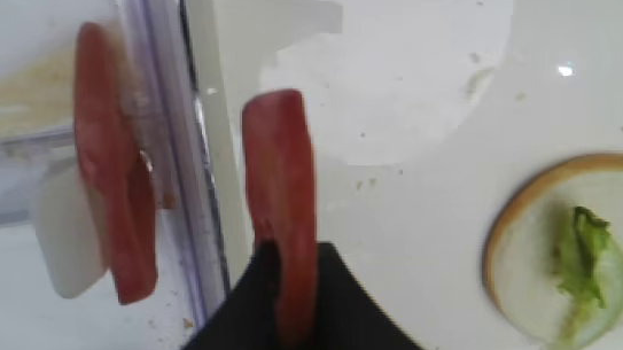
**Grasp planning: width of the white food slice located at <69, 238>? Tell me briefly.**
Probably around 18 mm.

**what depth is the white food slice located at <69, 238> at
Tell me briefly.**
171 mm or so.

